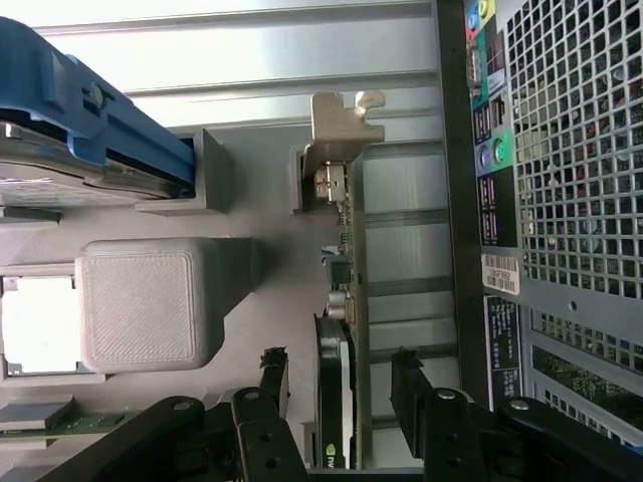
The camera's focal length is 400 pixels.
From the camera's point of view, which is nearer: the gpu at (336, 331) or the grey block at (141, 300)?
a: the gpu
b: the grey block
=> b
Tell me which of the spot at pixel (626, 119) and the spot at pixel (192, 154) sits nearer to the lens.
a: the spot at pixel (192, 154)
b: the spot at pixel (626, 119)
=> b
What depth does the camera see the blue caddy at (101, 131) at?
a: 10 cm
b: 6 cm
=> a
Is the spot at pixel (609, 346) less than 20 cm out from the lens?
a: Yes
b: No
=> a
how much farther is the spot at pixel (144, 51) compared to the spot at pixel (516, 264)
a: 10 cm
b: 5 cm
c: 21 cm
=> b
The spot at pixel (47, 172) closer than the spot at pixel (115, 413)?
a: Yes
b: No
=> a
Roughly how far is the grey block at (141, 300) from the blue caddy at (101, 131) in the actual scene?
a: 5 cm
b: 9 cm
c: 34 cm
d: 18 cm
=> a
